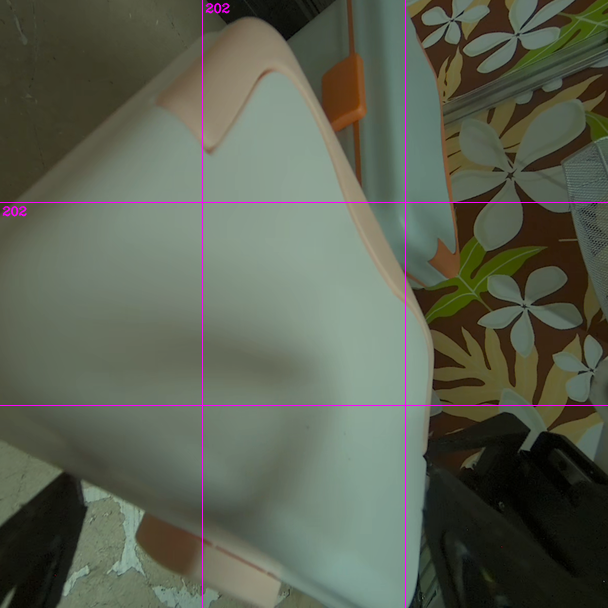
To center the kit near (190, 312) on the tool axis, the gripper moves 0.016 m left and 0.047 m up.
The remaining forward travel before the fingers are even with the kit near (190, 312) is 0.010 m.
